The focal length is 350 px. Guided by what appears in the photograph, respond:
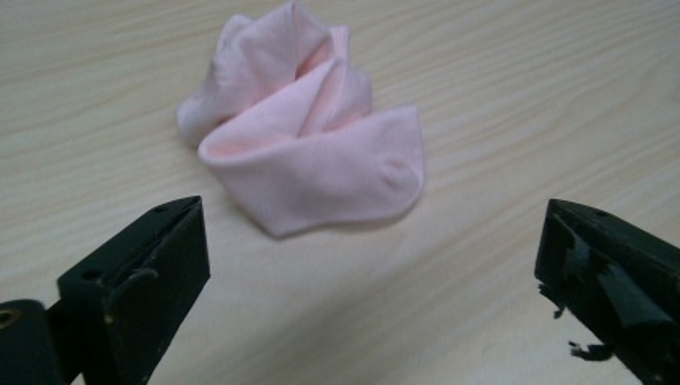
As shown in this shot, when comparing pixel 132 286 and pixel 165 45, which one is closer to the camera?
pixel 132 286

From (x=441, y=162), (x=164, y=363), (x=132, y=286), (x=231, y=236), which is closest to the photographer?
(x=132, y=286)

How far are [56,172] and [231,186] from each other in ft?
0.293

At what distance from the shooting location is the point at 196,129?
0.171 metres

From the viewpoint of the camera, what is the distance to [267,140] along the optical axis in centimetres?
15.5

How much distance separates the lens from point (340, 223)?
16.5 centimetres

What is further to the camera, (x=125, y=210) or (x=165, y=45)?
(x=165, y=45)

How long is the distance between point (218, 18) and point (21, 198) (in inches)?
5.74

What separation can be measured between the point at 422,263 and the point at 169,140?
0.459 ft

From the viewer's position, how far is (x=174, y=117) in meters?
0.184

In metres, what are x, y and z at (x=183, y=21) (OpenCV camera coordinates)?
(-0.098, -0.107, 0.216)

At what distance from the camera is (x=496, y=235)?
0.550 feet

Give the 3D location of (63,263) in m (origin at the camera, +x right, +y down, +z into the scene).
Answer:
(-0.118, 0.030, 0.147)

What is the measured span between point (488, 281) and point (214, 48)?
197 millimetres

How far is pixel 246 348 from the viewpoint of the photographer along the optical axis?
0.139 metres

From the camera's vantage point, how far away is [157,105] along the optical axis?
7.35 inches

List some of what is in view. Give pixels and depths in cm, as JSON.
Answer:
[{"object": "pink cloth", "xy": [310, 145], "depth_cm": 15.1}]

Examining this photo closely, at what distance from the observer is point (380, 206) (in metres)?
0.168
